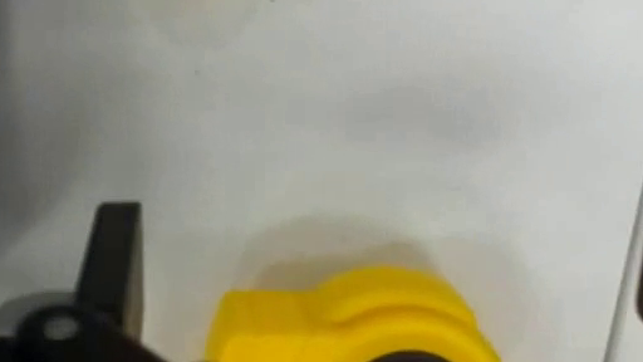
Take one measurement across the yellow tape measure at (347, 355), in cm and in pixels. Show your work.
Actual size ≈ 6.0 cm
Edge pixels: (205, 361), (495, 349)
Size in pixels = √((495 − 205)² + (361 − 349)²) = 290 px
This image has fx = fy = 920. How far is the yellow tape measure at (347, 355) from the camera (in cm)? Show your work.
Distance from the camera = focal length × actual size ÷ size in pixels = 920 × 6.0 ÷ 290 = 19.0 cm
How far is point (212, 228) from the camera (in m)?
0.22
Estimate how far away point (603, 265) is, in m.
0.21
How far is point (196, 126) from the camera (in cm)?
22.0
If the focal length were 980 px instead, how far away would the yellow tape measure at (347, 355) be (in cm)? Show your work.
Distance from the camera = focal length × actual size ÷ size in pixels = 980 × 6.0 ÷ 290 = 20.3 cm
